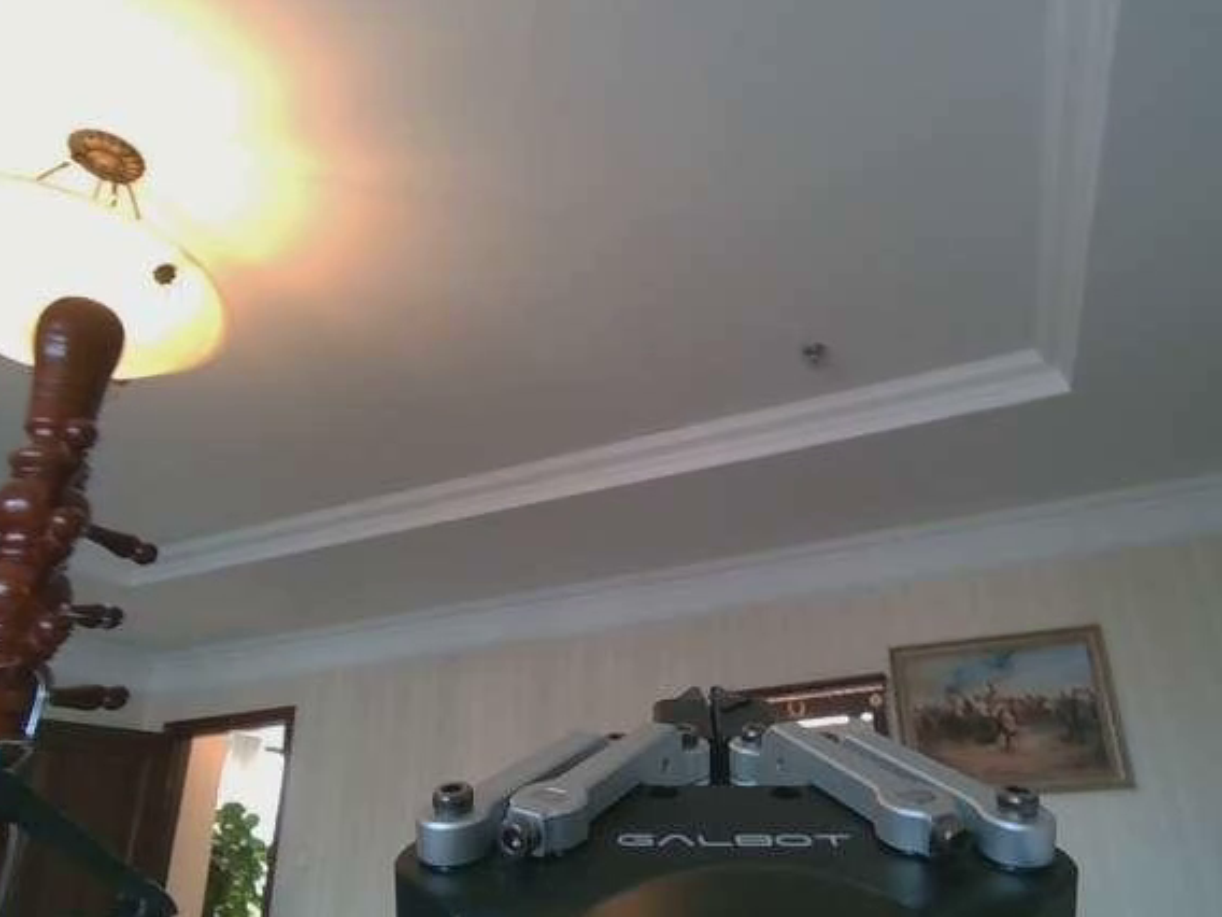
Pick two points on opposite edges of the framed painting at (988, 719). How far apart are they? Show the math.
Real span: about 77.6 cm
Endpoints: (905, 729), (1115, 705)
Span in the image = sqrt((1115 - 905)^2 + (729 - 705)^2) = 211 px
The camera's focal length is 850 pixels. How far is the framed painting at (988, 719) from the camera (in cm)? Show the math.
Distance from the camera = focal length * real span / span in the image = 850 * 77.6 / 211 = 312.6 cm
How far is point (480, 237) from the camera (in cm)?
209.6
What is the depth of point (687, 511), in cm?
335.3
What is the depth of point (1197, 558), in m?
3.234
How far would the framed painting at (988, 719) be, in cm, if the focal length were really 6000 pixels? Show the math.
Distance from the camera = focal length * real span / span in the image = 6000 * 77.6 / 211 = 2206.6 cm
